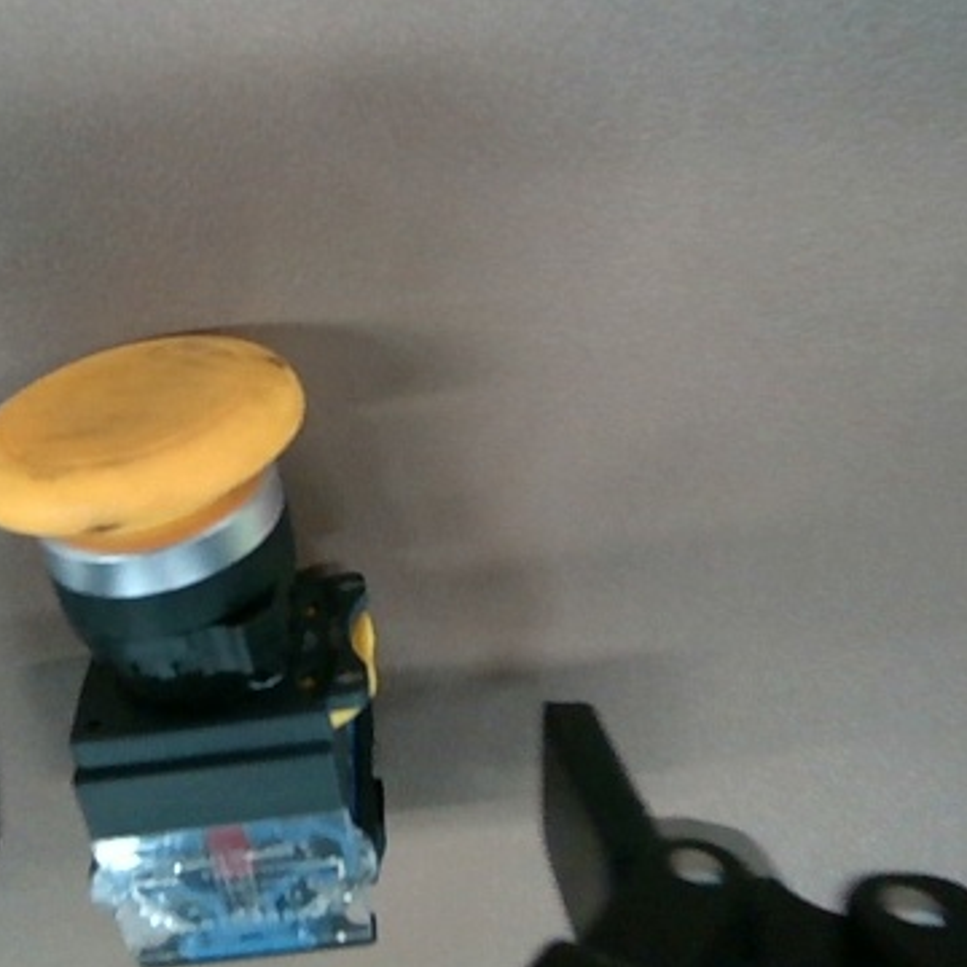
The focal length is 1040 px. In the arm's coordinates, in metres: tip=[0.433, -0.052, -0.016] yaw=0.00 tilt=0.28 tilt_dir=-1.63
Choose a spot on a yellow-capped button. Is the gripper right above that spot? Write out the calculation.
Yellow-capped button: pixel (173, 578)
Where the gripper would land: (270, 738)
Error right in the image ≈ -0.006 m
Error up in the image ≈ 0.051 m
Image right, in the arm's axes = (cos(yaw), sin(yaw)) = (cos(0.00), sin(0.00)) = (1.000, 0.000)
Image up, in the arm's axes = (-sin(yaw), cos(yaw)) = (0.000, 1.000)
Move = error right * image right + error up * image up = -0.006 * (1.000, 0.000) + 0.051 * (0.000, 1.000) = (-0.006, 0.051) m
Goal = tip + move = (0.433, -0.052) + (-0.006, 0.051) = (0.427, -0.001) m
Length of the move = sqrt((-0.006)^2 + 0.051^2) = 0.051 m
Lined up (within 0.02 m)? 0.051 >= 0.02, so no
